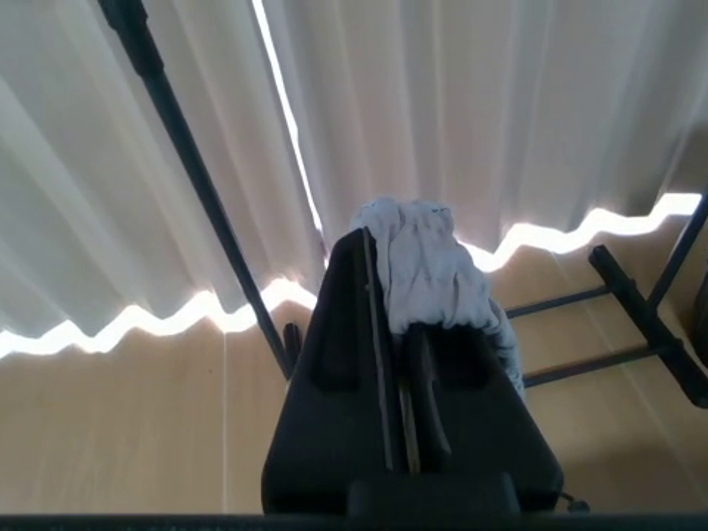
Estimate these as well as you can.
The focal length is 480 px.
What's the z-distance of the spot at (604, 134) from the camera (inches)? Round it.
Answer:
40 in
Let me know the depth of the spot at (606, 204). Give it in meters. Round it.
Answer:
1.17 m
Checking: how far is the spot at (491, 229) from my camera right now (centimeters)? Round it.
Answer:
115 cm
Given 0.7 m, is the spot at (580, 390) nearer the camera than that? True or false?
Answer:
False
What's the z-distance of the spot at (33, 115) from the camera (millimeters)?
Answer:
799 mm
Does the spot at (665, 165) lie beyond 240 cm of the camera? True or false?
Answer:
False
